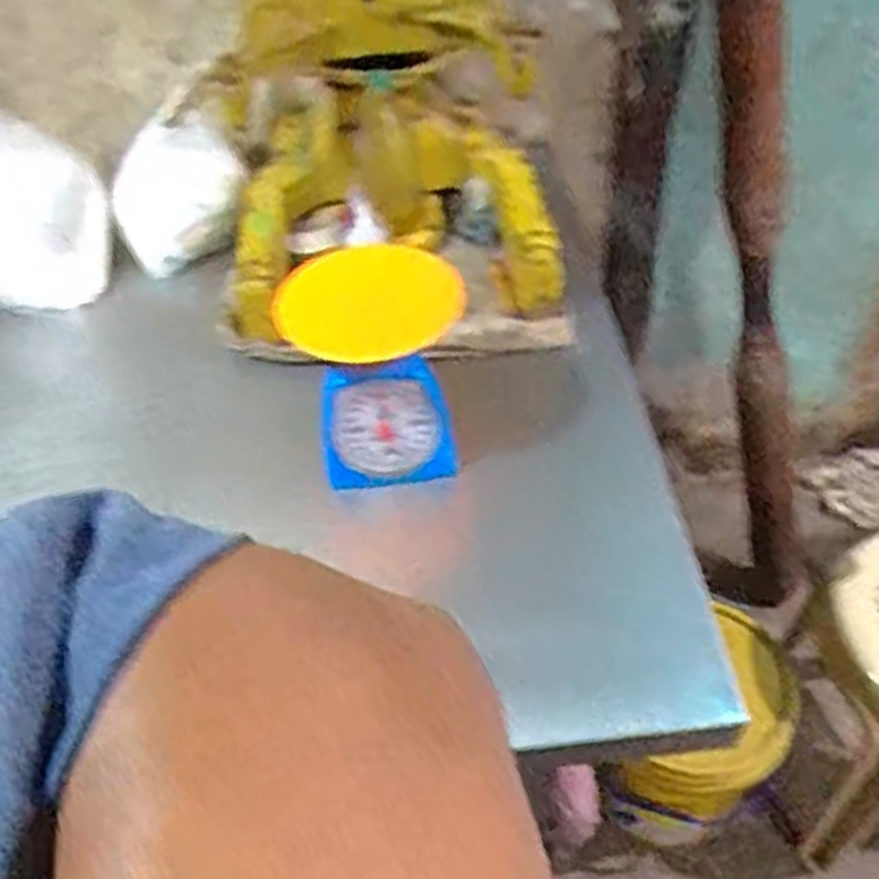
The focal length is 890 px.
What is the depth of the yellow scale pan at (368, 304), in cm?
90.5
